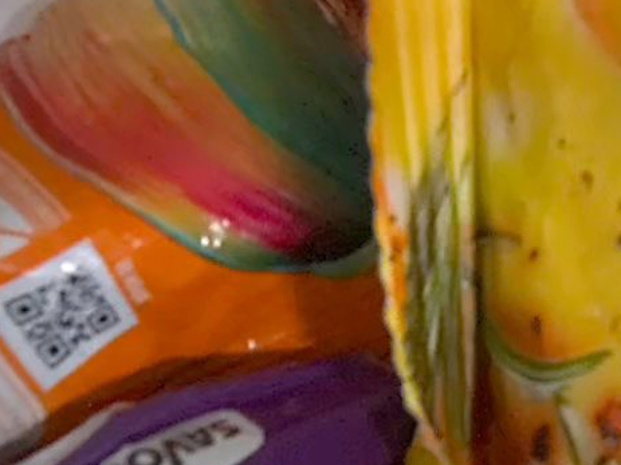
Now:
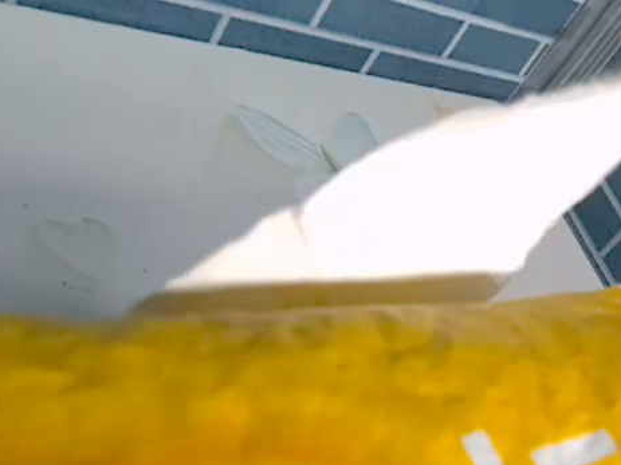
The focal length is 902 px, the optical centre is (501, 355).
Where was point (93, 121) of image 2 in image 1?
out of view
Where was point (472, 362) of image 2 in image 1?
moved
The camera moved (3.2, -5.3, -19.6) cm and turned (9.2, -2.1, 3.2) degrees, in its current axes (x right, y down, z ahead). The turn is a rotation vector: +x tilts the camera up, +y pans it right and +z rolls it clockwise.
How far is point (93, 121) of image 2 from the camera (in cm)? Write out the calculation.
Same point in image 1: out of view, so can't triangulate
Depth ≈ 45.9 cm
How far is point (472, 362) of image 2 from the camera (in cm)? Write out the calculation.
Same point in image 1: it moved, so can't triangulate
Depth ≈ 8.6 cm
